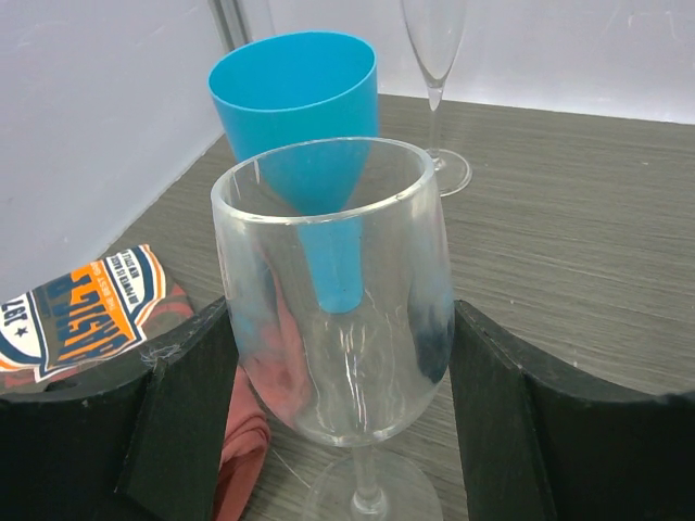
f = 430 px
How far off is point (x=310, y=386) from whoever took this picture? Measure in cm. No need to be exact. around 11 cm
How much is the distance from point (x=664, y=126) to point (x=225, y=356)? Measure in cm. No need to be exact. around 46 cm
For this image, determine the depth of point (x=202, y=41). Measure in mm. around 508 mm
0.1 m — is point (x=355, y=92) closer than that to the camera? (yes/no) no
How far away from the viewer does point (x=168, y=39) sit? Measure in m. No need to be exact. around 0.47 m
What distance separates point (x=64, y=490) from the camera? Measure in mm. around 60 mm
